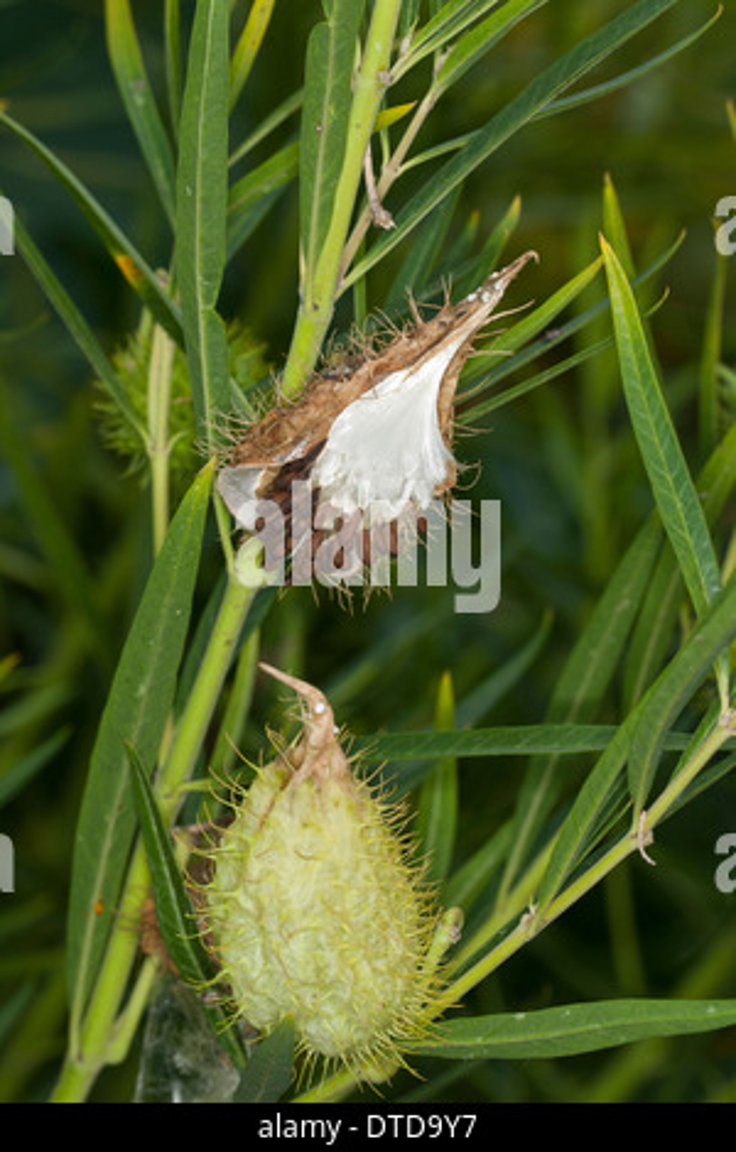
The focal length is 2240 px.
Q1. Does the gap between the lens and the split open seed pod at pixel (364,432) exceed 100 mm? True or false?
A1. True.

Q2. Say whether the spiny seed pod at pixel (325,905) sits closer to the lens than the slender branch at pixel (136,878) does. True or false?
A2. True.

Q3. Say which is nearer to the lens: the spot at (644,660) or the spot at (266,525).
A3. spot at (266,525)

